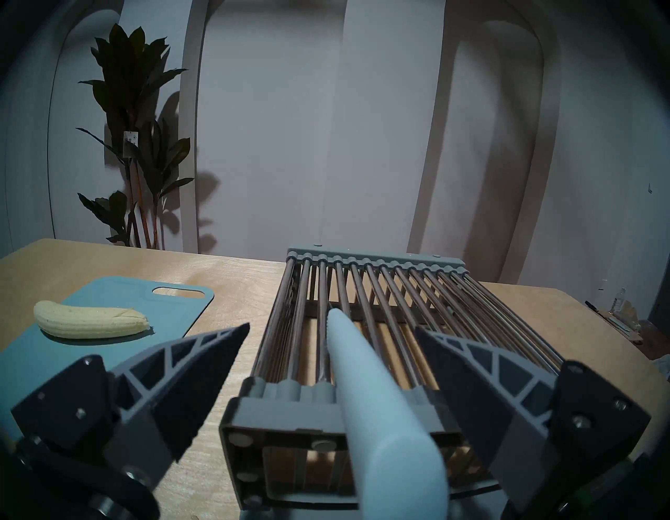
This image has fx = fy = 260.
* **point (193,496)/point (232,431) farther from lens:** Point (193,496)
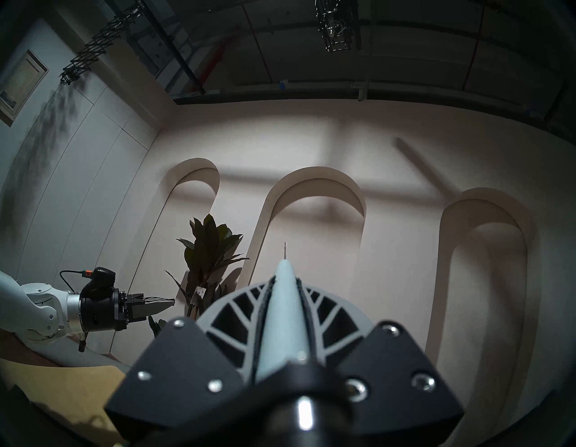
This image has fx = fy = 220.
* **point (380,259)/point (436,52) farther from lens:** Point (436,52)
